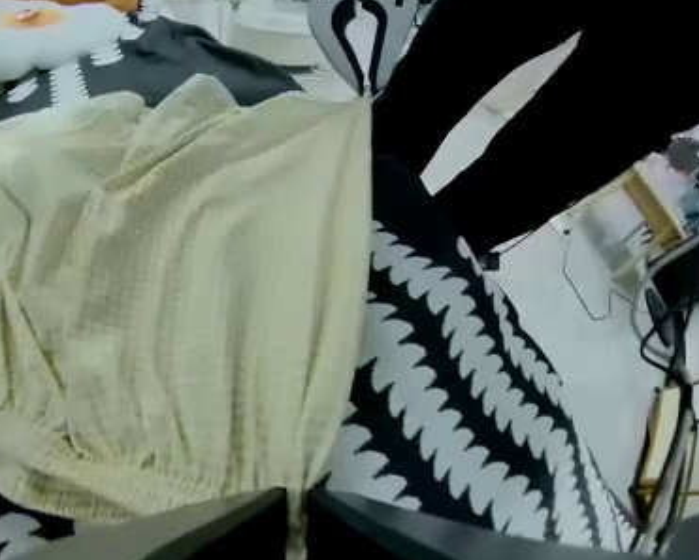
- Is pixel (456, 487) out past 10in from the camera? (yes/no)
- no
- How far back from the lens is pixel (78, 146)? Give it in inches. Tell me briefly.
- Approximately 6.7in.
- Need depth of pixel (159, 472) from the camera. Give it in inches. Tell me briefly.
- 3.6in from the camera.
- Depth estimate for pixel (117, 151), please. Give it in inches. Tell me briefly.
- Estimated at 7.1in.
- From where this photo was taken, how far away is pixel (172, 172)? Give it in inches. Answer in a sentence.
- The camera is 7.2in from pixel (172, 172).
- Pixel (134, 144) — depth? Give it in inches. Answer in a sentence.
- That's 7.4in.
